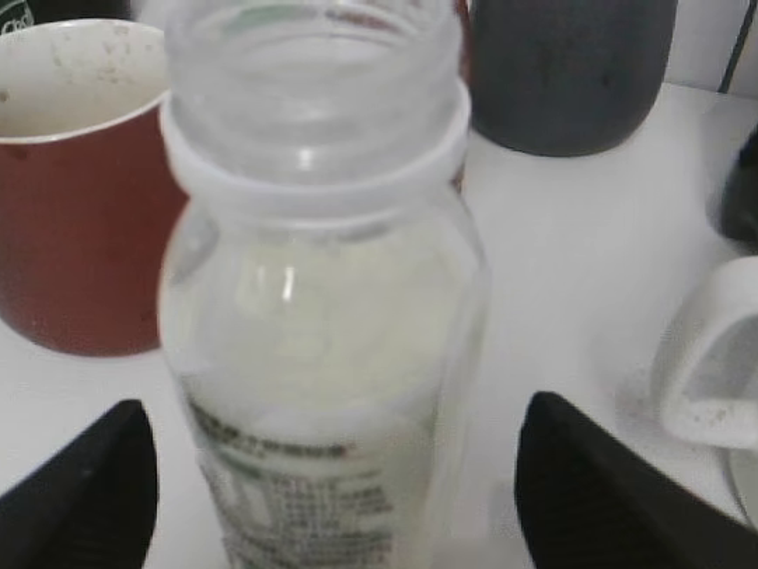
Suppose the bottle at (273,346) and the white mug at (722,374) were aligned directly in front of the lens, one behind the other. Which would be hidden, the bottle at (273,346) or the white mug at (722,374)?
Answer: The white mug.
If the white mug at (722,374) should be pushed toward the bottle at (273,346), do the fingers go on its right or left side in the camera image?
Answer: Right.
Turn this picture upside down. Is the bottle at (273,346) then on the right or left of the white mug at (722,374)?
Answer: Right.
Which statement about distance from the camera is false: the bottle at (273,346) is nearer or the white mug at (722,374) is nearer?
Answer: The white mug is nearer.
